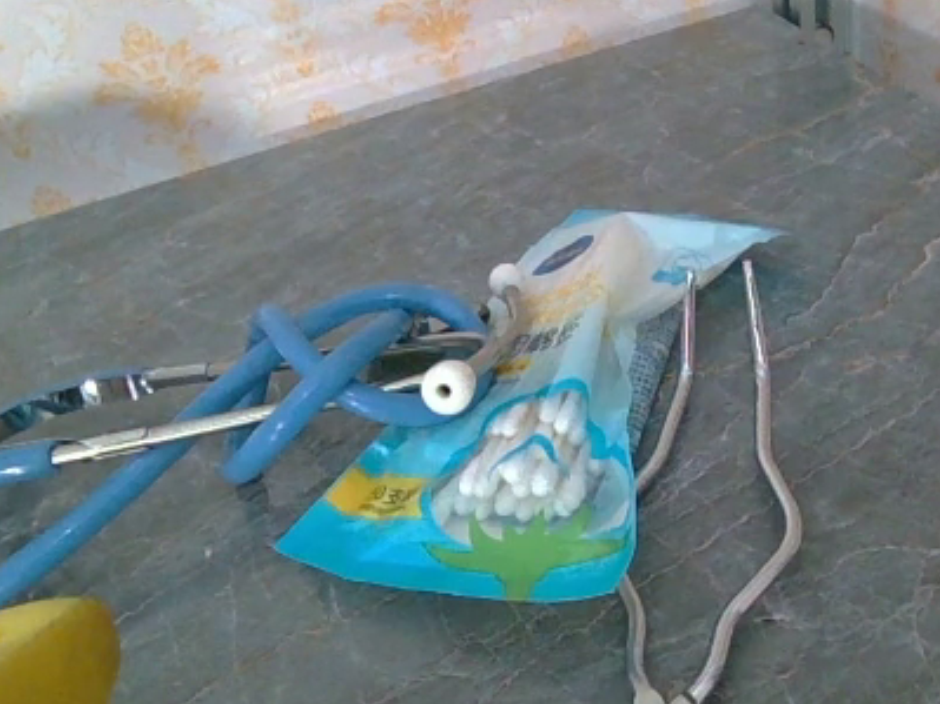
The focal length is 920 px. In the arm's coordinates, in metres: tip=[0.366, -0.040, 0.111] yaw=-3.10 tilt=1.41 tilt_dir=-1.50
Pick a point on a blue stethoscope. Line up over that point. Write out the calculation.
Blue stethoscope: at (474, 337)
Spot straight below the gripper: below the picture
Error right in the picture ≈ -0.045 m
Error up in the picture ≈ 0.152 m
Picture right, in the arm's axes = (cos(yaw), sin(yaw)) = (cos(-3.10), sin(-3.10)) = (-0.999, -0.042)
Picture up, in the arm's axes = (-sin(yaw), cos(yaw)) = (0.042, -0.999)
Move = error right × picture right + error up × picture up = -0.045 × (-0.999, -0.042) + 0.152 × (0.042, -0.999) = (0.051, -0.150) m
Goal = tip + move = (0.366, -0.040) + (0.051, -0.150) = (0.417, -0.190) m
Length of the move = √(0.051² + (-0.150)²) = 0.158 m
Lined up before the move (within 0.02 m)? 0.158 ≥ 0.02, so no
